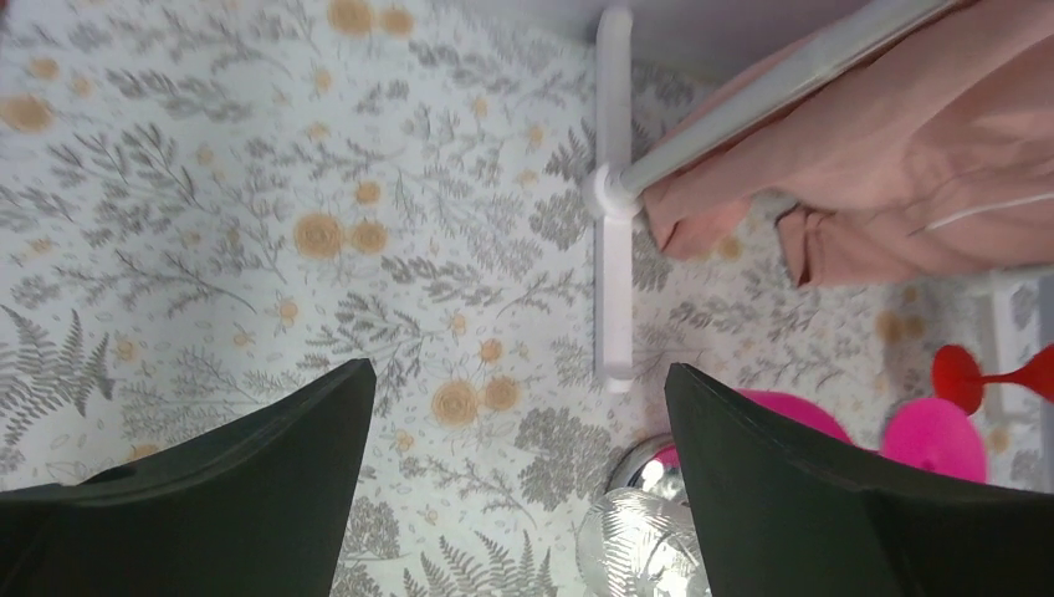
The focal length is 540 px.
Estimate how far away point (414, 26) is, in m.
0.49
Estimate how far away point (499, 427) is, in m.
0.47
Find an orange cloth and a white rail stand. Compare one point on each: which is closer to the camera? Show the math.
Orange cloth: at (905, 189), depth: about 44.8 cm
White rail stand: at (613, 204), depth: about 49.3 cm
Compare the depths: 44.8 < 49.3
Answer: orange cloth
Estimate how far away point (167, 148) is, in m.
0.42
